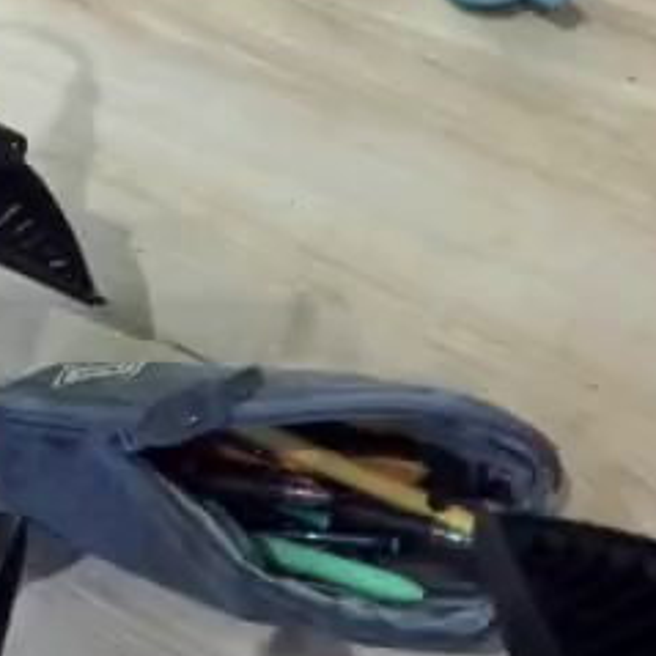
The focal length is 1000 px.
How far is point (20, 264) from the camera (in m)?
0.39
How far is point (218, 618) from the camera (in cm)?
42.5
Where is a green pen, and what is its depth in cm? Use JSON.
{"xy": [308, 561], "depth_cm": 37.6}
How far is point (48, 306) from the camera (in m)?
0.47
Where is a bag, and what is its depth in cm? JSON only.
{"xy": [75, 429], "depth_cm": 36.0}
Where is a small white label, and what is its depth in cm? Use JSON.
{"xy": [119, 369], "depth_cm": 40.1}
